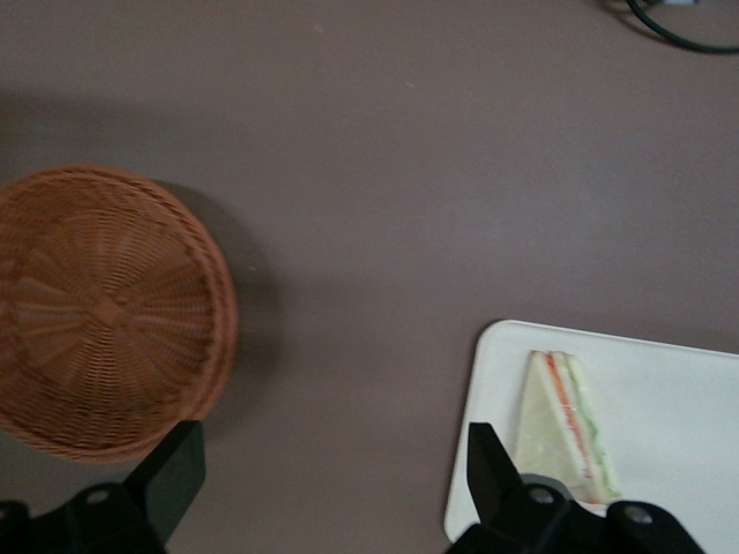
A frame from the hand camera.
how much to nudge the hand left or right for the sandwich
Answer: right by 0.221 metres
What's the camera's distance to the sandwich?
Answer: roughly 0.476 metres
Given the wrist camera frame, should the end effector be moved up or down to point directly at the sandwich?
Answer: down
